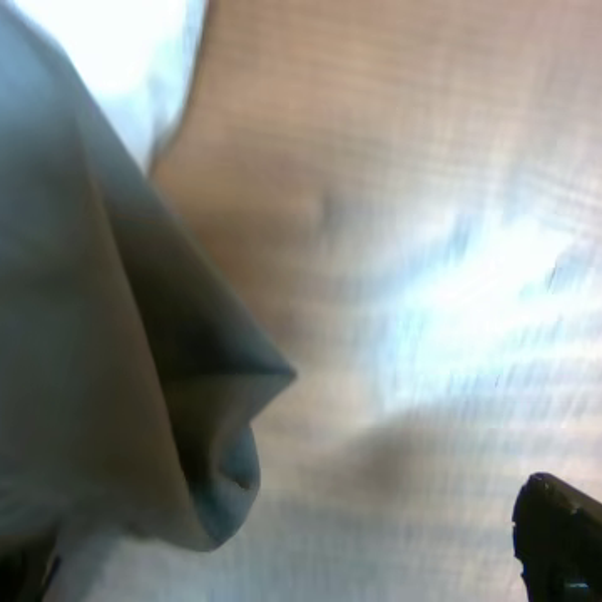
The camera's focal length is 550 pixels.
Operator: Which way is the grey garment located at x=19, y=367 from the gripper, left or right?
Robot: left
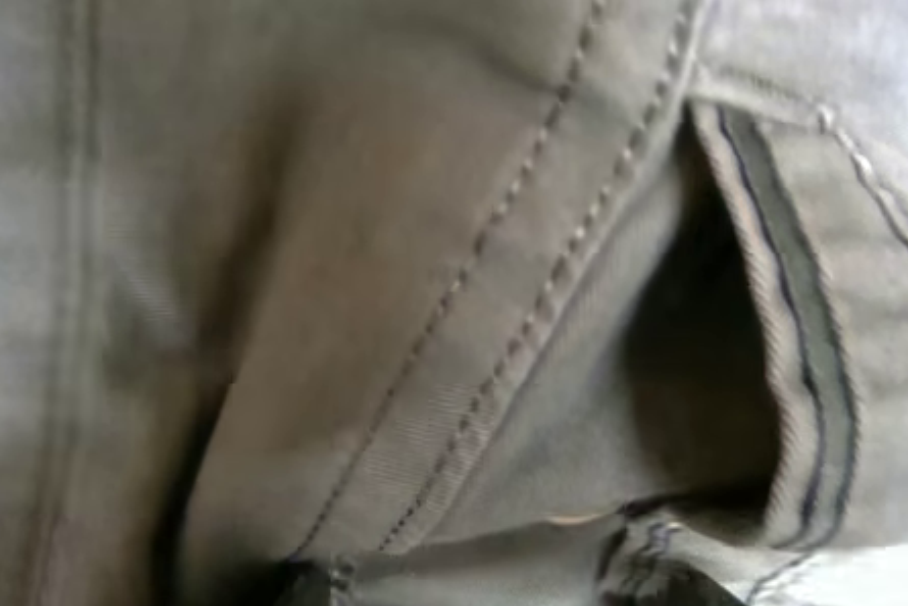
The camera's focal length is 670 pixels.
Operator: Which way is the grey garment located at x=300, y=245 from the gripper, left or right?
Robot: left
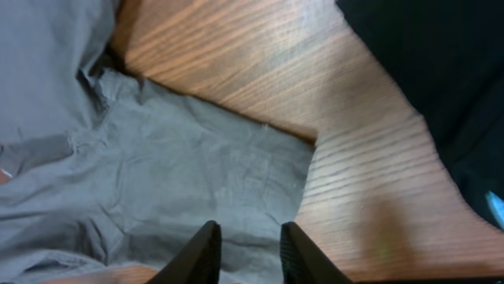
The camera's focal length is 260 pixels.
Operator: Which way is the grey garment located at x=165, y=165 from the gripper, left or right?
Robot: left
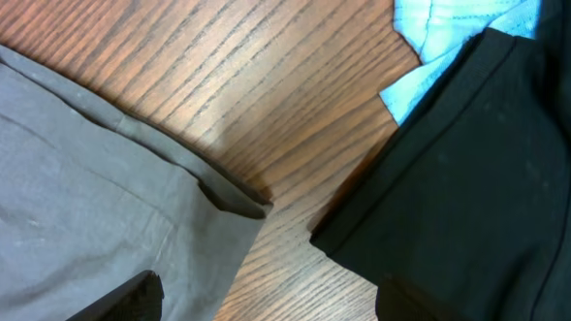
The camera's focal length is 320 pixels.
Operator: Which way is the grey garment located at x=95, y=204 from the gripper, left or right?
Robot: left
